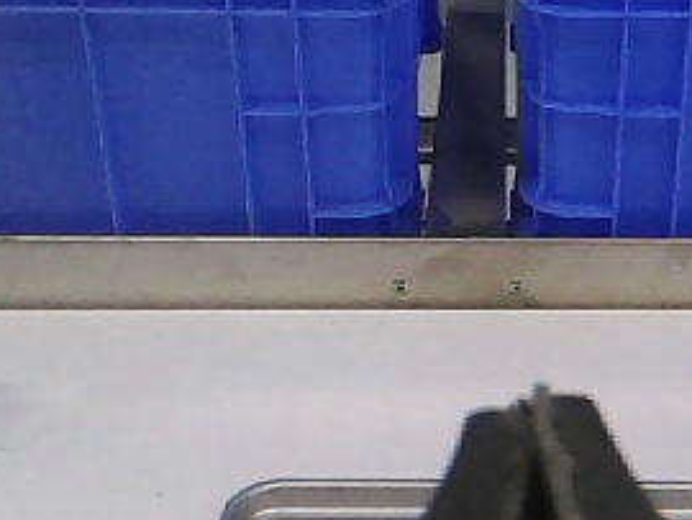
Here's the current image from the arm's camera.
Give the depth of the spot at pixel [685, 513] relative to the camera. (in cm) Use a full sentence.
The depth of the spot at pixel [685, 513] is 44.9 cm.

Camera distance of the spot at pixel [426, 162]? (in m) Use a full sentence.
Looking through the camera, the spot at pixel [426, 162] is about 0.671 m away.

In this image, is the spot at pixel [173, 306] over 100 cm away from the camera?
no

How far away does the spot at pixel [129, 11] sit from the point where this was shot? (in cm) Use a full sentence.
The depth of the spot at pixel [129, 11] is 56.1 cm.

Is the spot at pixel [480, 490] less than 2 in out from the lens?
no

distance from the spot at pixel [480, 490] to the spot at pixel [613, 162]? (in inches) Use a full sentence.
The Euclidean distance from the spot at pixel [480, 490] to the spot at pixel [613, 162] measures 19.7 in.

